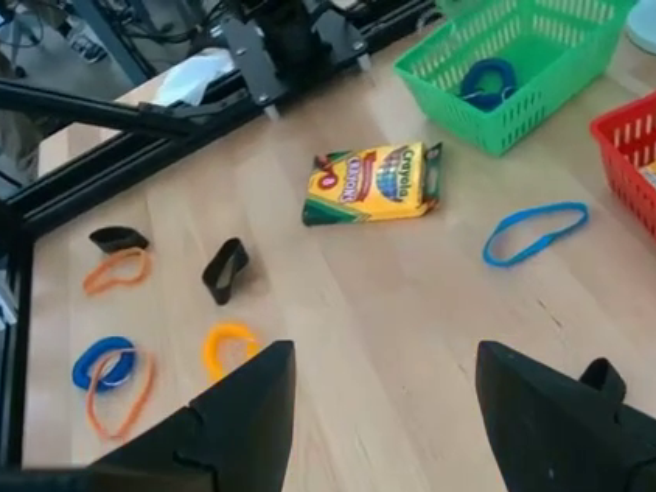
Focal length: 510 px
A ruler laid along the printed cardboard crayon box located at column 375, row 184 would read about 11 cm.
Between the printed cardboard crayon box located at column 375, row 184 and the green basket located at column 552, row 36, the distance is 21 cm.
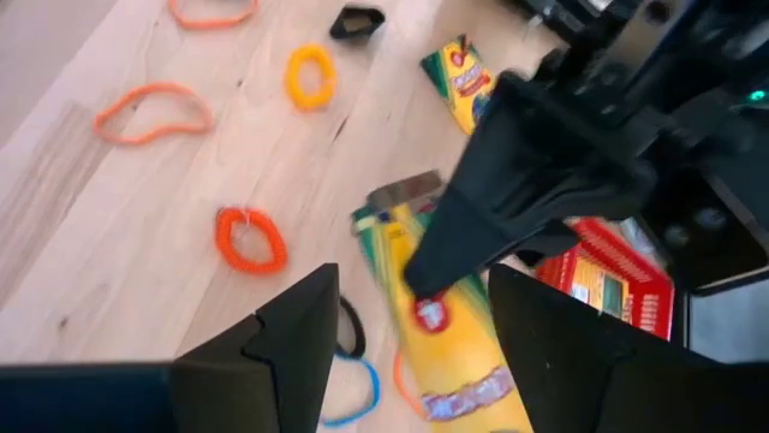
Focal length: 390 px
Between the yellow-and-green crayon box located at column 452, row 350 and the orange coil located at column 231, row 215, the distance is 20 cm.
